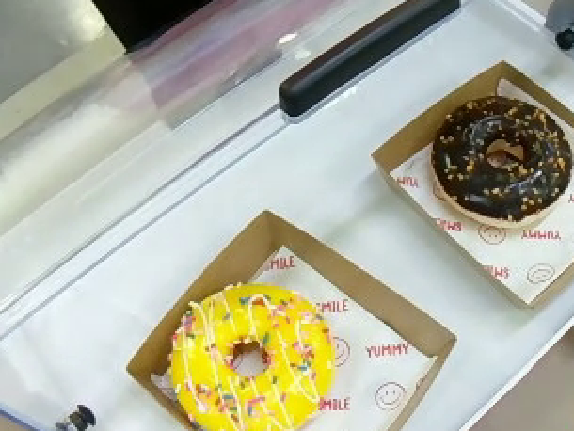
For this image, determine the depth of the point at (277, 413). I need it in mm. About 356 mm.
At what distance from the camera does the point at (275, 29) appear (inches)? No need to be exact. About 11 in.
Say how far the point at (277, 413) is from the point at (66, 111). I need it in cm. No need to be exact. About 19 cm.
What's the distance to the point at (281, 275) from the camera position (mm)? About 423 mm.
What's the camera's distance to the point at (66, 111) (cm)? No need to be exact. About 30 cm.
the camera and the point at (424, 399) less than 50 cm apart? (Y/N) Y.
